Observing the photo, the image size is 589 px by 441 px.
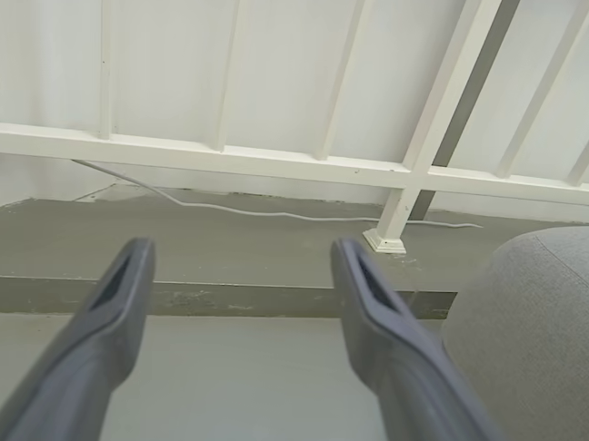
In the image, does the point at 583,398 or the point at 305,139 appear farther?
the point at 305,139

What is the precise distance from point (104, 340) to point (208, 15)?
875 millimetres

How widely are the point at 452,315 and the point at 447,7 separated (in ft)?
2.05

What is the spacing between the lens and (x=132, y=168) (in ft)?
2.88

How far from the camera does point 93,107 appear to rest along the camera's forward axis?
0.84 m

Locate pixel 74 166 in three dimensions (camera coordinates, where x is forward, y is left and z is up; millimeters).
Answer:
(816, 430, 108)

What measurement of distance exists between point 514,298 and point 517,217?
770 millimetres

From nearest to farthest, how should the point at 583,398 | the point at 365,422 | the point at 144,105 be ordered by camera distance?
the point at 583,398 → the point at 365,422 → the point at 144,105

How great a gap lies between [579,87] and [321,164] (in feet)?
1.93

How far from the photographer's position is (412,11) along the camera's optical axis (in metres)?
0.92

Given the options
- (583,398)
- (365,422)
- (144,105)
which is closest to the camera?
(583,398)

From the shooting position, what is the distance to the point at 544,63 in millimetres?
1018

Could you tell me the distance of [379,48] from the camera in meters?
0.95

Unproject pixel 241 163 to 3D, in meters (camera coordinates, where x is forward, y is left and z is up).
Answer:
(0.748, 0.090, 0.097)

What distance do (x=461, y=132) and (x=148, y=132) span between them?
696 millimetres

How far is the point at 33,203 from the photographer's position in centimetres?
77.6

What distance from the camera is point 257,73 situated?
3.013 ft

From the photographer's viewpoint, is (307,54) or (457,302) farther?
(307,54)

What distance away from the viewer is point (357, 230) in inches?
39.07

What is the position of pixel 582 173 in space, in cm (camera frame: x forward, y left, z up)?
(97.5, -57.6, 9.5)

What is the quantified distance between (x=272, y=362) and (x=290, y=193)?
464 mm

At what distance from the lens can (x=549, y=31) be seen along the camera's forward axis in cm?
98.0
